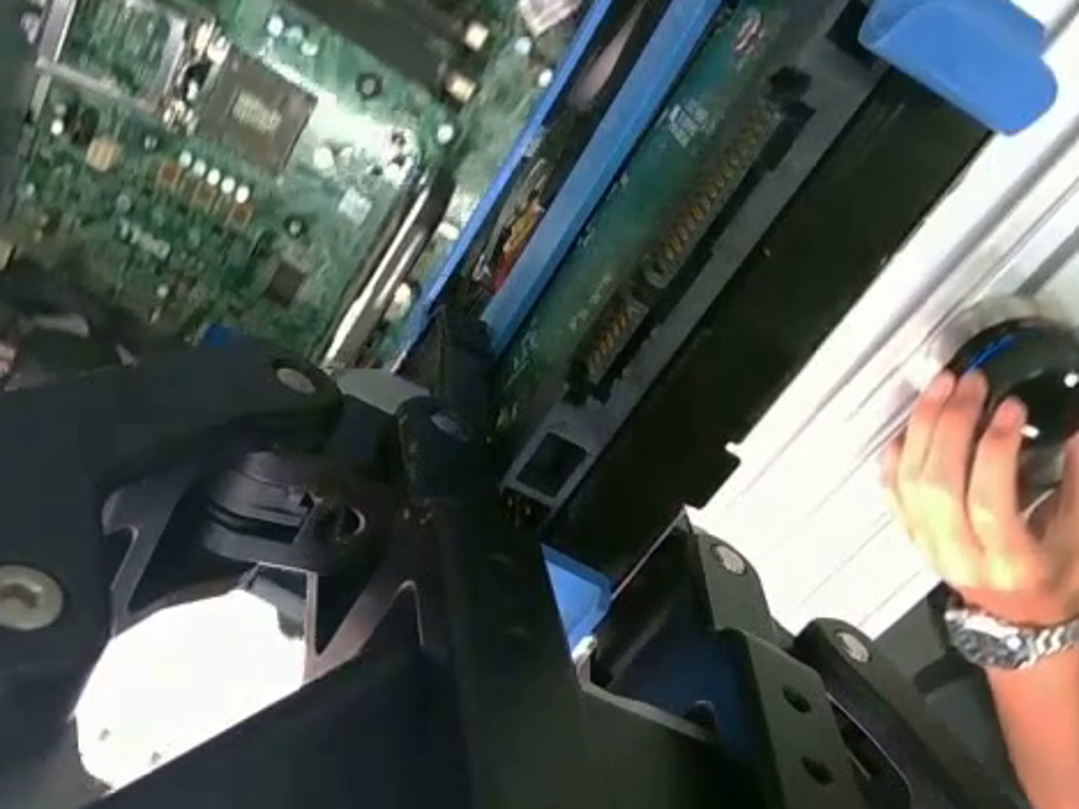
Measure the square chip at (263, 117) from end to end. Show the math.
True size ~ 4.3 cm
Endpoints: (209, 87), (298, 136)
Size in the image = sqrt((298 - 209)**2 + (136 - 87)**2) = 102 px
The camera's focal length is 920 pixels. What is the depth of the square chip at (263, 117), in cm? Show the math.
Distance from the camera = focal length * true size / size in the image = 920 * 4.3 / 102 = 38.8 cm
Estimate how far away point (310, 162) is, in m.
0.418
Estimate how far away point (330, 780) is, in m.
0.068
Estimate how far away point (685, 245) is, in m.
0.106
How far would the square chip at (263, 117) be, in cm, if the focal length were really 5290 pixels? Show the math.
Distance from the camera = focal length * true size / size in the image = 5290 * 4.3 / 102 = 223.0 cm
